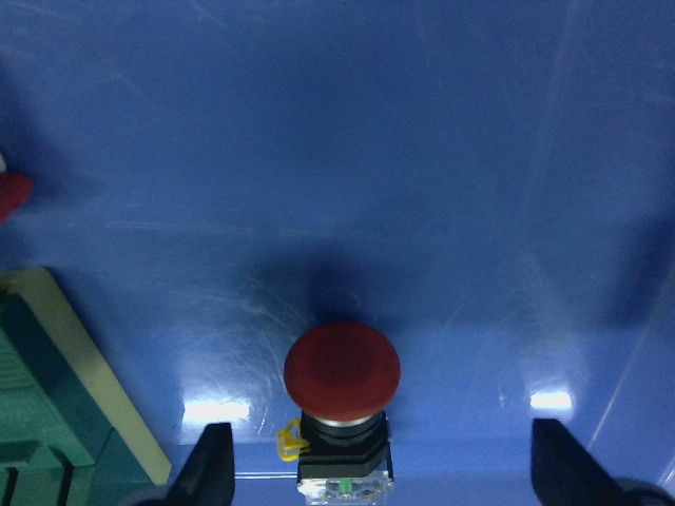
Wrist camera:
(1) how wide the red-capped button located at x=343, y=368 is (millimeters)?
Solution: 37 mm
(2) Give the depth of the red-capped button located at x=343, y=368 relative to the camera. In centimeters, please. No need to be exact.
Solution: 16 cm
